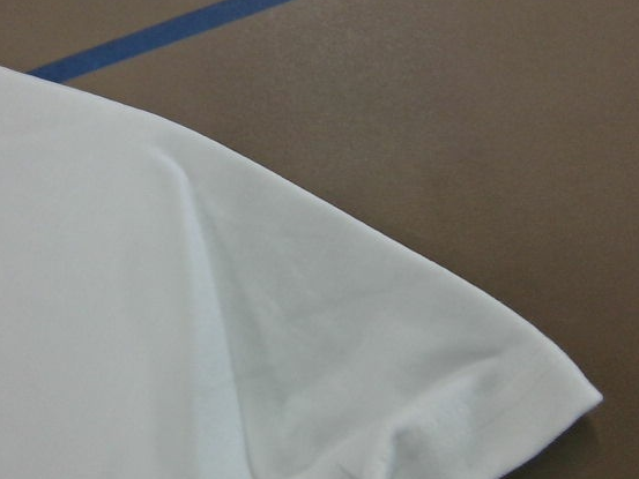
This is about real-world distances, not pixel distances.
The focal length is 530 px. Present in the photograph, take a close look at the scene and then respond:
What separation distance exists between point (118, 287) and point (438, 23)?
0.510 feet

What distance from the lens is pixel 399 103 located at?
0.20 meters

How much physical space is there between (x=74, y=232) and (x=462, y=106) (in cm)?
15.4

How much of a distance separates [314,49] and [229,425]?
14.2cm

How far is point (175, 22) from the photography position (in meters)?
0.22

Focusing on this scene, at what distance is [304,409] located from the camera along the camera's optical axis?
18.1 centimetres

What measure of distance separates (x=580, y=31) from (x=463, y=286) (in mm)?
102

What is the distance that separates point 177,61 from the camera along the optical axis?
214 millimetres

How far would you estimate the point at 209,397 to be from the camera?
18.9 centimetres

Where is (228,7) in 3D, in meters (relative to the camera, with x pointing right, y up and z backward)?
(-0.036, 0.093, -0.214)

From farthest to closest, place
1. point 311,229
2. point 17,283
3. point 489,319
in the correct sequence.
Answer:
point 17,283, point 311,229, point 489,319

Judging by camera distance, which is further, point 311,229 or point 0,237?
point 0,237

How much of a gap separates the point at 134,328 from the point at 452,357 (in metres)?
0.11

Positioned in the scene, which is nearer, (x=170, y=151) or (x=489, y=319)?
(x=489, y=319)

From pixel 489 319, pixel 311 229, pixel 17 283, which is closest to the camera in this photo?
pixel 489 319

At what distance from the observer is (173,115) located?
0.21 metres

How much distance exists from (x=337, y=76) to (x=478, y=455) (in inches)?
5.53

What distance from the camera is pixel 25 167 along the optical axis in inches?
8.55

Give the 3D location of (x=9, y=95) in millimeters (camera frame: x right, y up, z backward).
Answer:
(-128, 60, -224)

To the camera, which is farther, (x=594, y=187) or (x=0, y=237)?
(x=0, y=237)

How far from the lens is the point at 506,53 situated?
192mm

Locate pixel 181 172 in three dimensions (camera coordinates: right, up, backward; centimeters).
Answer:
(-5.3, 2.6, -20.6)

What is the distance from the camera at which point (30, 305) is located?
20.7cm
